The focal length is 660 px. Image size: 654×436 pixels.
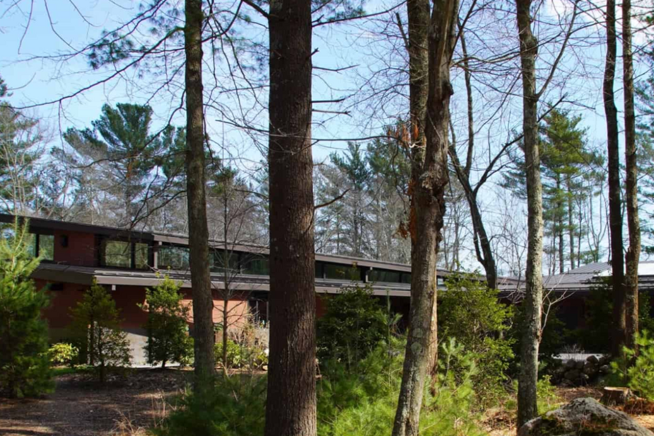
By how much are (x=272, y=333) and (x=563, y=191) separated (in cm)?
2847

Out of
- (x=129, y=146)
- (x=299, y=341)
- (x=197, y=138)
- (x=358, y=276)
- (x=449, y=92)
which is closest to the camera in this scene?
(x=449, y=92)

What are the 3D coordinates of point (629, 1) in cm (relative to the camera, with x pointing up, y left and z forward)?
(366, -516, 1132)

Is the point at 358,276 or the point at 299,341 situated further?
the point at 358,276

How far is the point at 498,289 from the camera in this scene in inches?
451

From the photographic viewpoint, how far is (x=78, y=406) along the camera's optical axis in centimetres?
1248

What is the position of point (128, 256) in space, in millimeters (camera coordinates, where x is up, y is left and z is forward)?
(-1374, 6780, 23357)

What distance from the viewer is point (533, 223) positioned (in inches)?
301

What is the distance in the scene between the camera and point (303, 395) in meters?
6.37

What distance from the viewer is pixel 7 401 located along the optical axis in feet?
40.8

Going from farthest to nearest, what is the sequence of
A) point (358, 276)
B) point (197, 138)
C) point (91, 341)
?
point (91, 341), point (358, 276), point (197, 138)

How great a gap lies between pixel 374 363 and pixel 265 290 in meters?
14.3

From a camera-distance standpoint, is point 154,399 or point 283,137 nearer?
point 283,137

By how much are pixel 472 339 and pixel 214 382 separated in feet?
16.7

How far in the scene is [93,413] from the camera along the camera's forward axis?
11688 mm

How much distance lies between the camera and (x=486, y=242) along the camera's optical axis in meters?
14.2

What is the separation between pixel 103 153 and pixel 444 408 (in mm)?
26158

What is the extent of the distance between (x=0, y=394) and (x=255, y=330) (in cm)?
577

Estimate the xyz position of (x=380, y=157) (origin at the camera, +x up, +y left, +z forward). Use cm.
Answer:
(113, -105, 1285)

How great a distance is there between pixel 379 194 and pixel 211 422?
24.3 metres

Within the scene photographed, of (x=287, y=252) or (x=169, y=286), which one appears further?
(x=169, y=286)

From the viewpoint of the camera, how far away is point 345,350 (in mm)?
10545

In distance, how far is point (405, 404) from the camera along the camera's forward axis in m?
4.74
